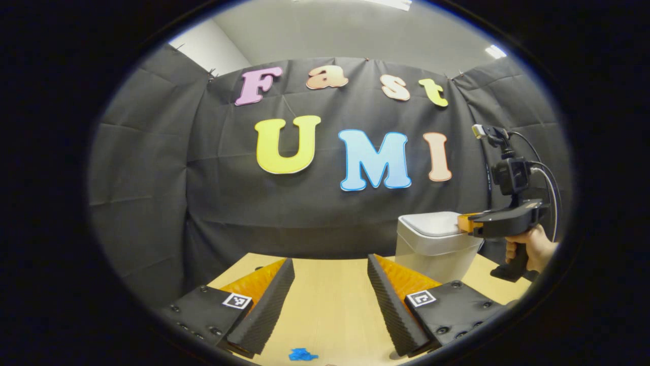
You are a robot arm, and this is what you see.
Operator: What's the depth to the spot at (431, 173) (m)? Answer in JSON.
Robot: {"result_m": 0.766}
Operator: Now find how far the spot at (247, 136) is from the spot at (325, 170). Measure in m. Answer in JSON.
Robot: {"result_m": 0.503}
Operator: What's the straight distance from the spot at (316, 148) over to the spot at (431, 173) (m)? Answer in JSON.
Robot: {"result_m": 0.659}
